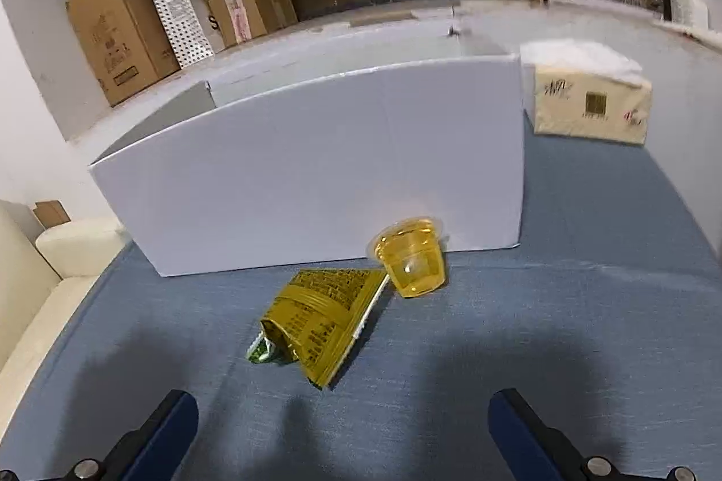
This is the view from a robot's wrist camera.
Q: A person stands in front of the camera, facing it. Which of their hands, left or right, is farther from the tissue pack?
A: right
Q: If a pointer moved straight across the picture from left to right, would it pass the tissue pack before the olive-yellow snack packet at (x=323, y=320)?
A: no
